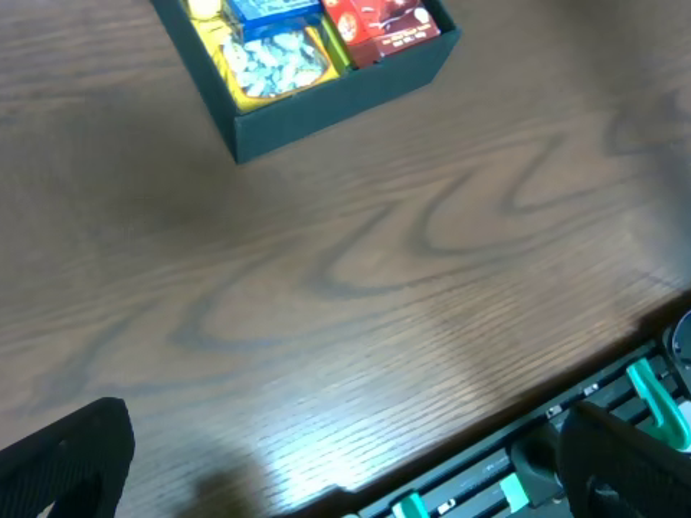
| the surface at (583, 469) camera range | 9 cm. |
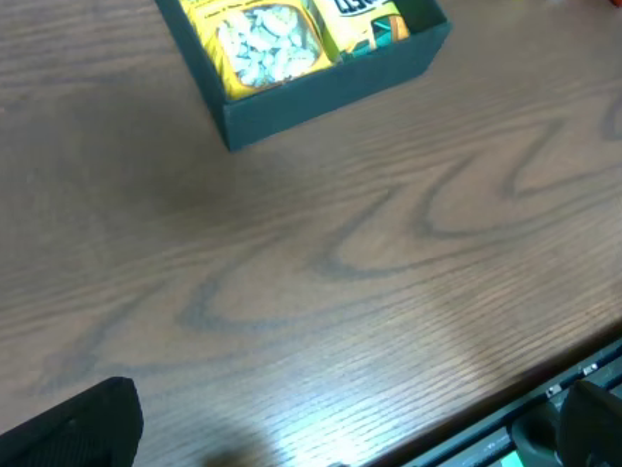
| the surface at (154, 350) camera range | 37 cm. |
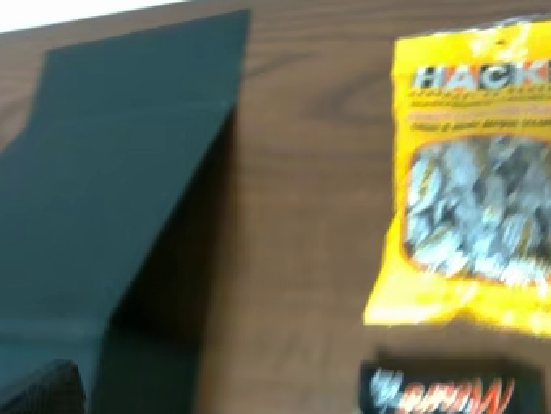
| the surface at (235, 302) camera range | 32 cm. |
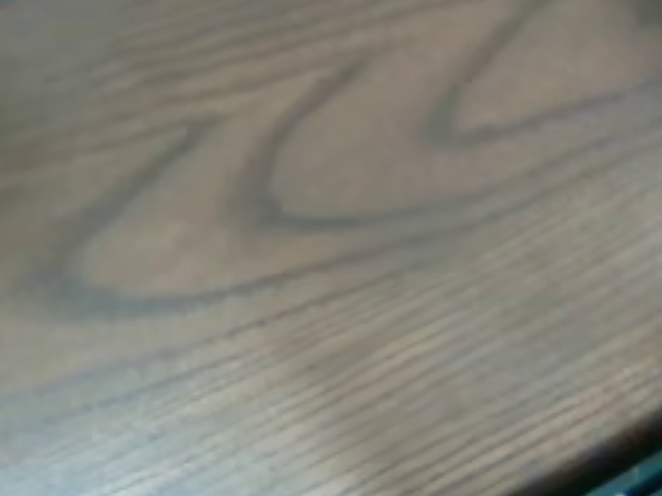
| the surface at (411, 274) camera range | 44 cm. |
